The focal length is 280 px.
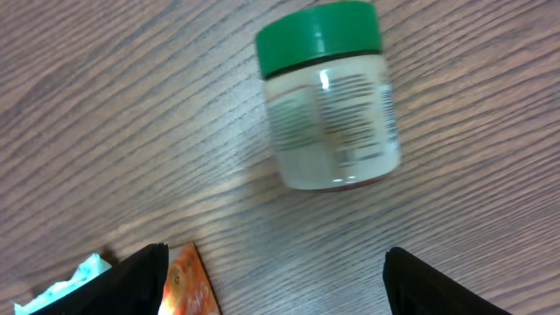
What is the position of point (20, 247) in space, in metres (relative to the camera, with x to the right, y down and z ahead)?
(-0.200, 0.071, 0.219)

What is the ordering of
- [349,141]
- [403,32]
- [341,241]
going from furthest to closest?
[341,241] → [403,32] → [349,141]

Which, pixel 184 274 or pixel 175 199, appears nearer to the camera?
pixel 184 274

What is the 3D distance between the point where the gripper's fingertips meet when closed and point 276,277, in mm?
131

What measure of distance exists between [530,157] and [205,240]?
23.5cm

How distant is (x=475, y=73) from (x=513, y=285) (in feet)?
0.51

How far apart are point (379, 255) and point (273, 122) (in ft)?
0.43

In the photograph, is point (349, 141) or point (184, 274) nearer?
point (349, 141)

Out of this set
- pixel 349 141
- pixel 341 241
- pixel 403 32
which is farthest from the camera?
pixel 341 241

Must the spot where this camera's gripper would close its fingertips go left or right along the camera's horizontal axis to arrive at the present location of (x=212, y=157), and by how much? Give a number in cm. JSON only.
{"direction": "left", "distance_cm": 4.6}

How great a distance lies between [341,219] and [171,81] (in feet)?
0.50

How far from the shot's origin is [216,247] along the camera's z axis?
211 mm

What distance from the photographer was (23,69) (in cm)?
19.8

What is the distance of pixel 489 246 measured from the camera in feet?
0.66

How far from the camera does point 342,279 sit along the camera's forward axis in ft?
0.69

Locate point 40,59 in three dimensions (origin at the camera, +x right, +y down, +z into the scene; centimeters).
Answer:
(-16.6, -6.8, 19.7)

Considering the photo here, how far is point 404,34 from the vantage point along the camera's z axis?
18.3cm

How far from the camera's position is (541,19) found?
17.8cm

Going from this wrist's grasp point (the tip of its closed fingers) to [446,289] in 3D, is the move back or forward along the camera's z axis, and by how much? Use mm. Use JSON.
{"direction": "back", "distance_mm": 31}

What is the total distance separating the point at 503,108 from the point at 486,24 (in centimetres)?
5.5

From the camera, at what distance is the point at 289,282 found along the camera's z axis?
0.21m

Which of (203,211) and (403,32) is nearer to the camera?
(403,32)

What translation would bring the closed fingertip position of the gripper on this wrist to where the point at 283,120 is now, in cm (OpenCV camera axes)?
(0.3, -5.2, 4.4)

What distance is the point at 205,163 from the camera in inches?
7.95

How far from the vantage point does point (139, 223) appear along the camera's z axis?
211 millimetres

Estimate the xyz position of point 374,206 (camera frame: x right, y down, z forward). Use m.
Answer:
(0.069, 0.036, 0.201)

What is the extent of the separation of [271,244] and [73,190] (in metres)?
0.15
